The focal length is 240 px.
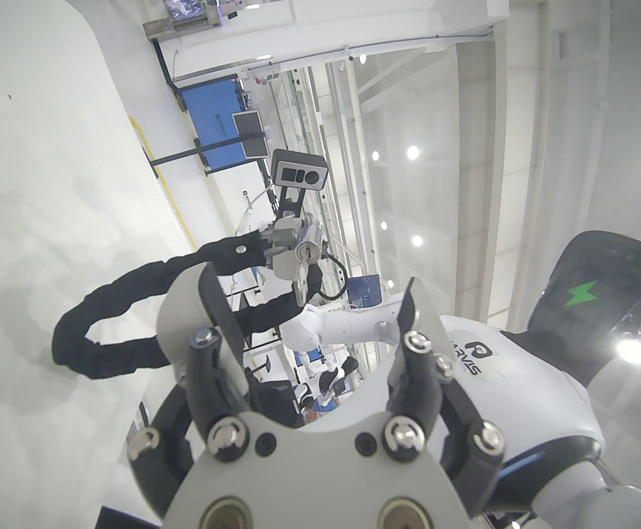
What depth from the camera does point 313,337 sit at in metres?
0.61

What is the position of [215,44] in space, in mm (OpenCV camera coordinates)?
(-1505, -3417, 3301)

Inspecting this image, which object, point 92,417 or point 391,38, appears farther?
point 391,38

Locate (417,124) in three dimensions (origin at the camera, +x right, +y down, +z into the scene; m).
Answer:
(1.854, -2.766, 4.271)

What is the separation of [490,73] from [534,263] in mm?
3162

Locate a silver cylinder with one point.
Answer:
[306,250]

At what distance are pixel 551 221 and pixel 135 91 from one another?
6034 millimetres

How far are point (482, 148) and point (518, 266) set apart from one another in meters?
2.21

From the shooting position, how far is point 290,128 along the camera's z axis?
5257 millimetres

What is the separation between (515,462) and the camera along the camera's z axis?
10.04 inches

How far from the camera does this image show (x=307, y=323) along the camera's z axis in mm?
606

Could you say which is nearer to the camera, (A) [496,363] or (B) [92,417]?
(B) [92,417]

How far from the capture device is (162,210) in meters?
0.55

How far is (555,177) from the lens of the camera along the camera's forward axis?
11.381 ft

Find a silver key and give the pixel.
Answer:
[300,286]

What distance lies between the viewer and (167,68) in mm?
3338

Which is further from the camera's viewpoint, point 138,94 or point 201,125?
point 201,125

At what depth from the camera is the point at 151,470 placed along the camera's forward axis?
63 mm

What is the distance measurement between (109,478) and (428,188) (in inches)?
211.33
